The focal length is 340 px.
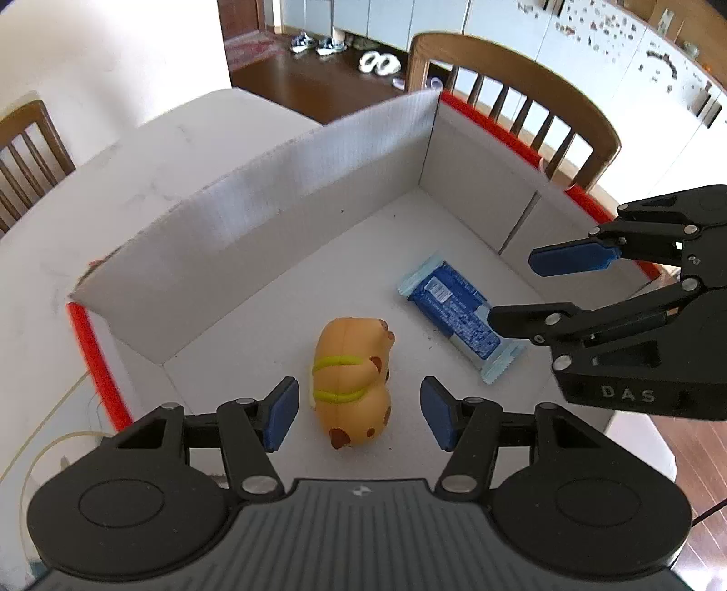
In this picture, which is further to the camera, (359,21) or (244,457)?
(359,21)

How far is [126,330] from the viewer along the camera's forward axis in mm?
166

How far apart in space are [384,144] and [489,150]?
0.076 m

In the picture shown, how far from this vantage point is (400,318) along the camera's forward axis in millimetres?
246

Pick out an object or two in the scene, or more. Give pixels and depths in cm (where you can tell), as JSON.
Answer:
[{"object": "white table", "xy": [136, 182], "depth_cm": 30.1}, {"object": "thin cable", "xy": [45, 450]}, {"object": "orange toy animal", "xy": [352, 382], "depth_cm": 17.7}, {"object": "white cardboard box", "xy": [272, 218], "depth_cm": 20.4}]

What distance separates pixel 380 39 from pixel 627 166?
64.44 inches

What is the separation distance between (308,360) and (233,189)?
4.80 inches

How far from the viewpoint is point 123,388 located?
0.396 ft

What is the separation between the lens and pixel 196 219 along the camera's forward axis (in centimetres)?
15.9

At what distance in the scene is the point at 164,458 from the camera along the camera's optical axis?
0.203 ft

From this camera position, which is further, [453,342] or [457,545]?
[453,342]

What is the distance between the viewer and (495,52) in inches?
18.57

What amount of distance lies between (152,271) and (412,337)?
0.174 m

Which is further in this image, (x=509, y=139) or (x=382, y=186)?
(x=382, y=186)

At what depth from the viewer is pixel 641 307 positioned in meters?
0.090

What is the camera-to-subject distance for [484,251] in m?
0.277

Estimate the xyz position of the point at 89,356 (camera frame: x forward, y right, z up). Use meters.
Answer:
(0.114, -0.120, -0.024)

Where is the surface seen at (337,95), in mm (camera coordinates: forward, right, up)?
(1673, -129, 1175)
